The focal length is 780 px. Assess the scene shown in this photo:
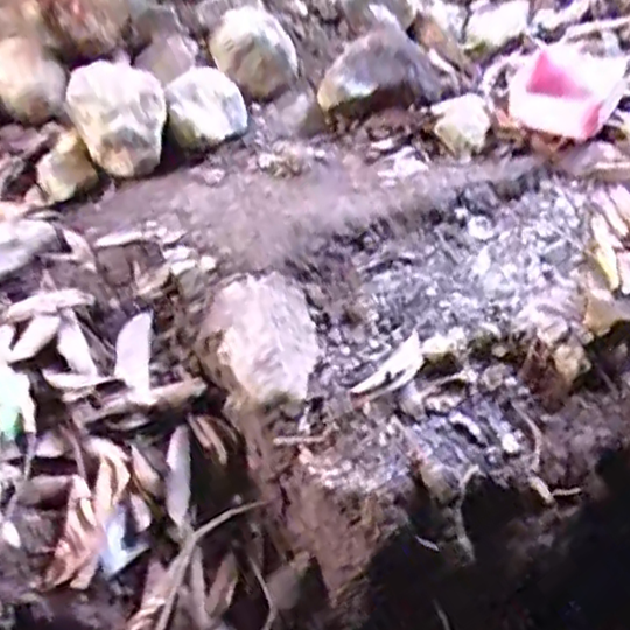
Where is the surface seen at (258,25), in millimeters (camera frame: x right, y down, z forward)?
(-73, -375, 1018)

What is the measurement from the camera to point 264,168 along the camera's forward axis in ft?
2.98

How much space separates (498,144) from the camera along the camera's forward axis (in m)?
0.96

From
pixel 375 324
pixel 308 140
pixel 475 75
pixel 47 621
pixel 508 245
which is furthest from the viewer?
pixel 475 75

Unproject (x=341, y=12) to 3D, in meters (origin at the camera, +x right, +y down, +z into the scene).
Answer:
(0.036, -0.416, 1.081)

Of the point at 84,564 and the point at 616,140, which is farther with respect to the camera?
the point at 616,140

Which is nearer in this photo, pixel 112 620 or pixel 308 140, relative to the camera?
pixel 112 620

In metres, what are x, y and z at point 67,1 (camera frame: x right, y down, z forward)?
(-0.302, -0.382, 0.963)

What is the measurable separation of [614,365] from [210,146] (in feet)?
1.69

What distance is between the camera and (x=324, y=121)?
0.98 meters

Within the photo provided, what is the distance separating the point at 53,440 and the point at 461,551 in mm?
401

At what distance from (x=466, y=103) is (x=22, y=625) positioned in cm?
77.9

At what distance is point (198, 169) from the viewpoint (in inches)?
35.77

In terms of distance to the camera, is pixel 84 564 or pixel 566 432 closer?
pixel 84 564

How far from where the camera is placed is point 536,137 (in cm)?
96.0

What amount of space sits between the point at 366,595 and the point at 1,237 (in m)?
0.52

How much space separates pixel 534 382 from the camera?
800 millimetres

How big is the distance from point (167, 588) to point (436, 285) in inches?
15.42

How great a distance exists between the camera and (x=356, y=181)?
0.90m

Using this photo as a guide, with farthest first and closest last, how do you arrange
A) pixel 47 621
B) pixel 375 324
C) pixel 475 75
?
pixel 475 75, pixel 375 324, pixel 47 621

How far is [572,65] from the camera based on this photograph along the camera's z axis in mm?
1043

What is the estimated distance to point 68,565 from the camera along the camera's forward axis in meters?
0.65

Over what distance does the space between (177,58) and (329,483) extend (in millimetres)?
600
